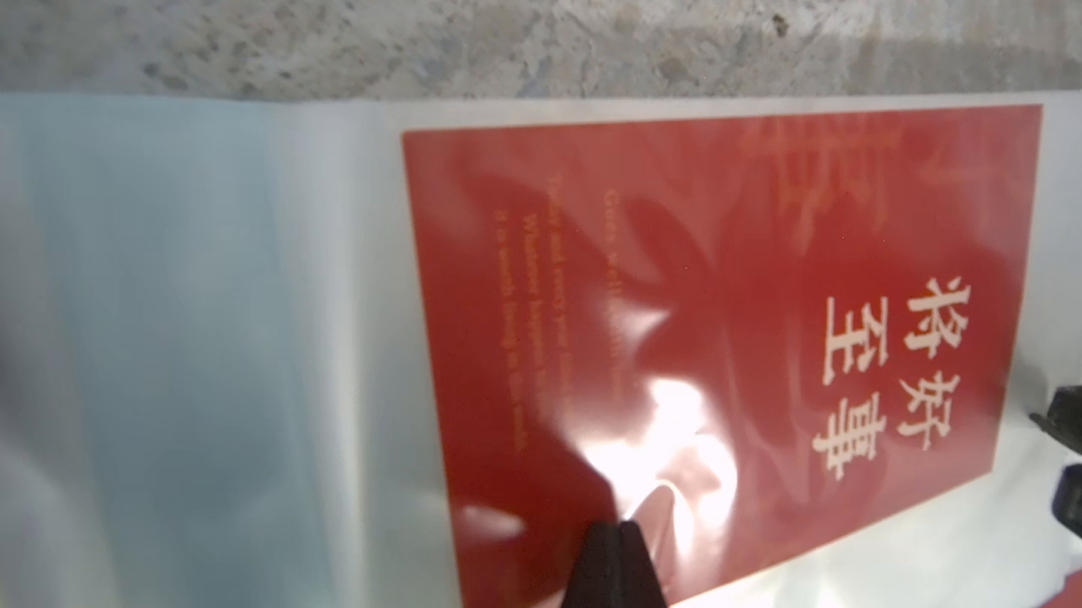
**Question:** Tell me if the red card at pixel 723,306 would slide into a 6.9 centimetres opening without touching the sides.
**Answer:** No.

